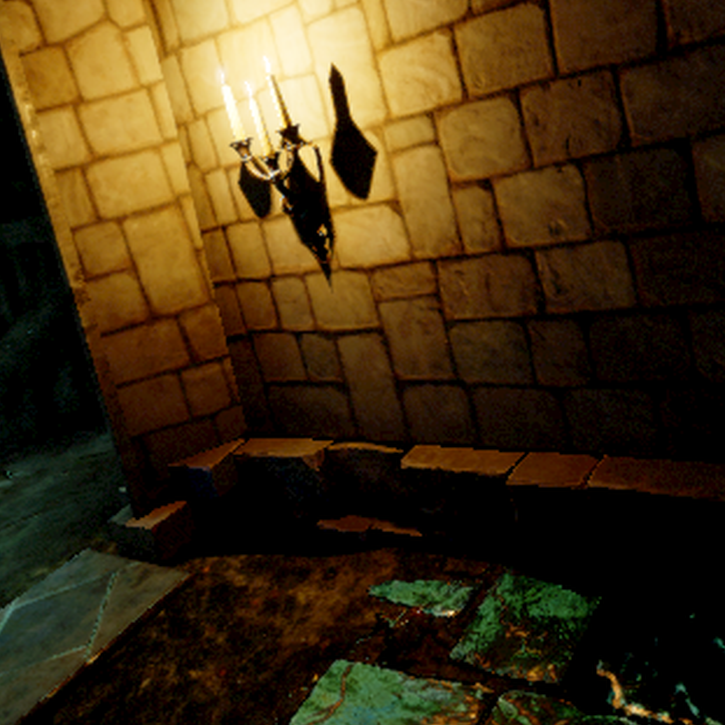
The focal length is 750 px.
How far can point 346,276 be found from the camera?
3.89 m

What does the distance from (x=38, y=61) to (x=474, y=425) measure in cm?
309

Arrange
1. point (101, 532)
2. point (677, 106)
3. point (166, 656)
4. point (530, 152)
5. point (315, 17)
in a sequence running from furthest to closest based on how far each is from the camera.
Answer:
point (101, 532)
point (166, 656)
point (315, 17)
point (530, 152)
point (677, 106)

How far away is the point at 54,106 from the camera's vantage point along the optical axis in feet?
13.7

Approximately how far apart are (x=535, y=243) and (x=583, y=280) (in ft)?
0.86

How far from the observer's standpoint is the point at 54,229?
4.31 meters

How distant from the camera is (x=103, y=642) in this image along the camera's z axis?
4174 millimetres

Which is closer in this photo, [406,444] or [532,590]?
[532,590]

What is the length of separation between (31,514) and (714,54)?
566 cm

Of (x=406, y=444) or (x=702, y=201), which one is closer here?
(x=702, y=201)

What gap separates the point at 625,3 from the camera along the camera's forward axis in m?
2.53

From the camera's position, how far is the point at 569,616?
3341 millimetres

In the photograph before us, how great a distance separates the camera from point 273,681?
11.9 ft

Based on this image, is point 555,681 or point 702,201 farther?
point 555,681

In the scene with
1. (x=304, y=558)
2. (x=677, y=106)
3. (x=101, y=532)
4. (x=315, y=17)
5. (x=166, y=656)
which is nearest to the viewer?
(x=677, y=106)

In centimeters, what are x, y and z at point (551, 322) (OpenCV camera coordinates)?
(84, -18, 325)

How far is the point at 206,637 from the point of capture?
4044 millimetres

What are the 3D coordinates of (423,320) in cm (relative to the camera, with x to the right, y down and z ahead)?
(31, -22, 369)

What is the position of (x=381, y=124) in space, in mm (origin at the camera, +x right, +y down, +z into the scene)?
(94, -1121, 3390)

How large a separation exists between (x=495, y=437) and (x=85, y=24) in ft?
10.4

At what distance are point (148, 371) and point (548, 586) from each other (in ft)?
8.59

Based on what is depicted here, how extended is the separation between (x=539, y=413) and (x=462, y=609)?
0.97 m

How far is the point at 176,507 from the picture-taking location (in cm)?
489
